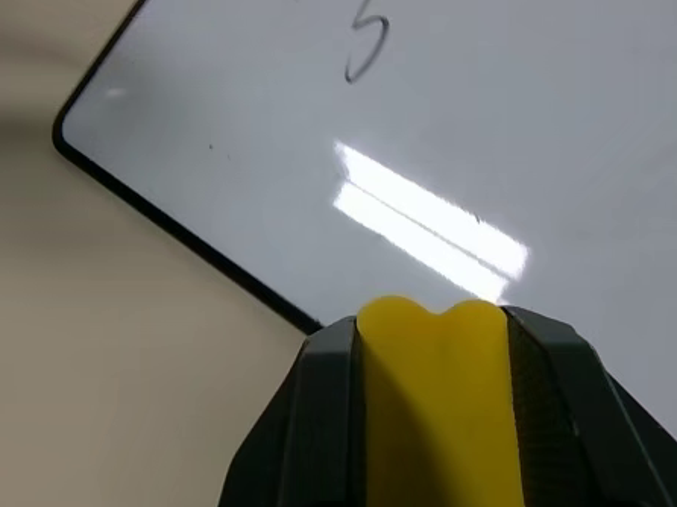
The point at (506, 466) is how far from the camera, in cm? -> 8.4 centimetres
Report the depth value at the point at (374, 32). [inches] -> 7.8 inches
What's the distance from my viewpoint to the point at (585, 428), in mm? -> 64 millimetres
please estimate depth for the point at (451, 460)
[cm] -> 8.3 centimetres
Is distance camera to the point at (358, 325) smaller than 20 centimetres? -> yes
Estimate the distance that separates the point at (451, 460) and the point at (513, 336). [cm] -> 2.2 centimetres
